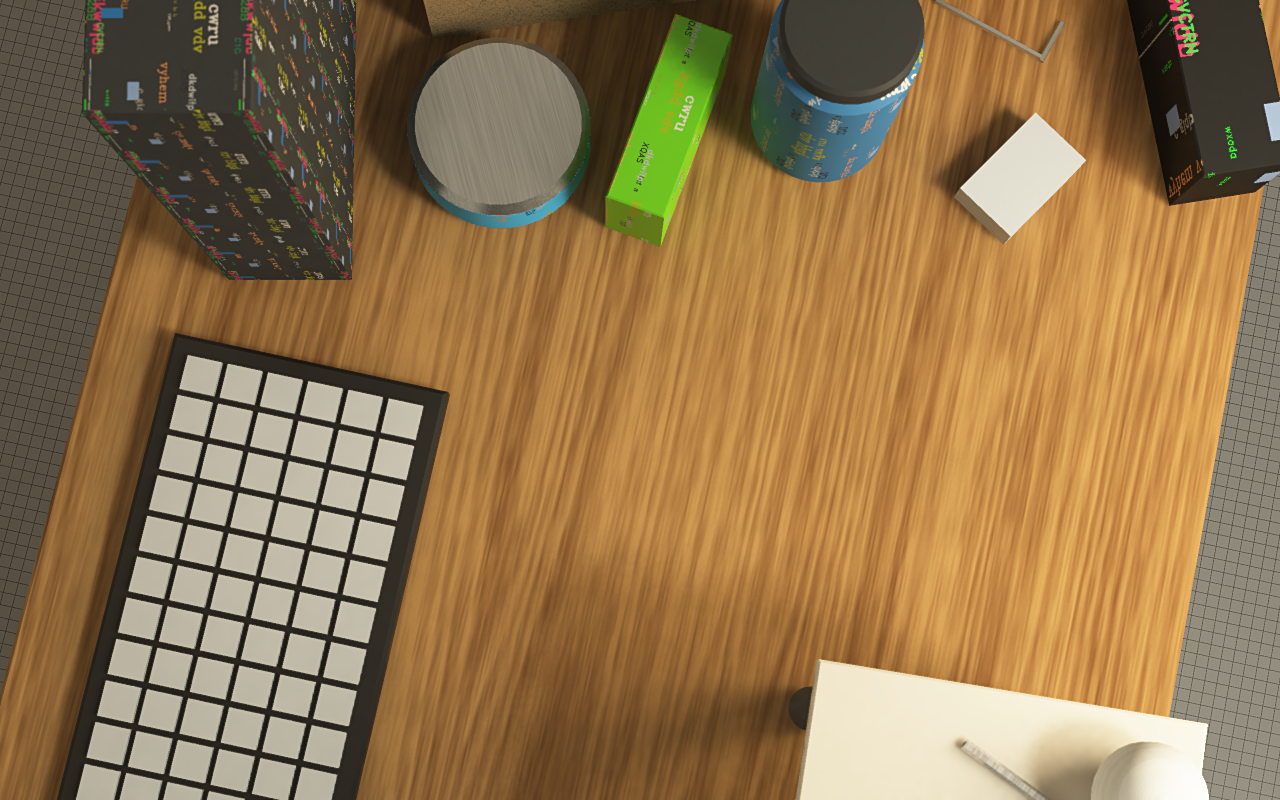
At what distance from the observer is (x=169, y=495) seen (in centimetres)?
93.9

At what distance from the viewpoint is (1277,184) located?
69.25 inches

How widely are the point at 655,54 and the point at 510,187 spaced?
0.107 meters

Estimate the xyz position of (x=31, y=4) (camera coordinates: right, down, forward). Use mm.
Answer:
(-521, -339, 1762)

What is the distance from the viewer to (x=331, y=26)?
90.0cm

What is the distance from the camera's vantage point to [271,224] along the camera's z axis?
2.816 feet

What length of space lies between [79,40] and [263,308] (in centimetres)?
88.4

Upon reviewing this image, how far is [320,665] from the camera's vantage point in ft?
3.058

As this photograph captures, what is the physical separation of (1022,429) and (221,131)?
0.424 meters

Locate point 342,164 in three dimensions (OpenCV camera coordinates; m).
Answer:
(-0.135, -0.107, 0.937)

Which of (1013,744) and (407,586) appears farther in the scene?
(407,586)

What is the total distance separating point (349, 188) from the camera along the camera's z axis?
0.963 m

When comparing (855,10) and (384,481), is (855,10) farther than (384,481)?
No

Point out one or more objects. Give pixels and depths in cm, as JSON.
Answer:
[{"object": "can", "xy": [499, 132], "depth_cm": 94.8}, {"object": "block", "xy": [1019, 178], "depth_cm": 96.7}]

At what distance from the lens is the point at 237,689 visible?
0.927 m

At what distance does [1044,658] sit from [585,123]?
0.326 meters

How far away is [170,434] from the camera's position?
94.6 centimetres

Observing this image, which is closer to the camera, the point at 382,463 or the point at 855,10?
the point at 855,10
